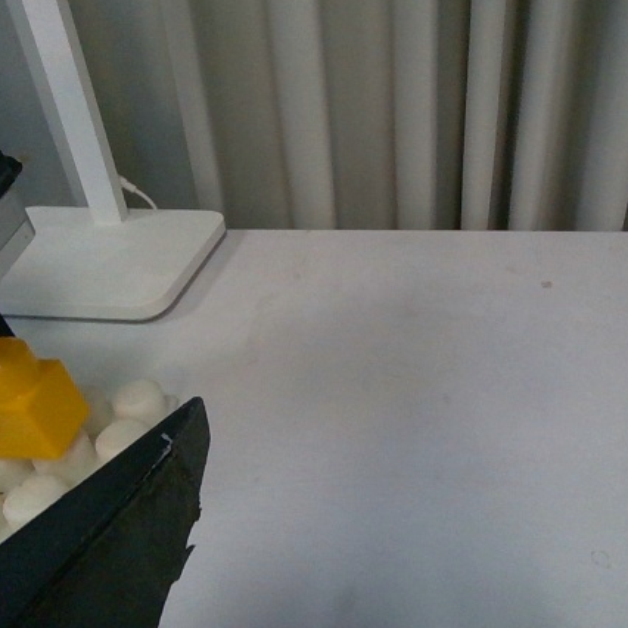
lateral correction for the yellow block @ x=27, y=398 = left
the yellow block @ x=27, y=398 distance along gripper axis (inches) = 4.9
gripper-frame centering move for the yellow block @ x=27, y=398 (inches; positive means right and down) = [-6.7, 4.2]
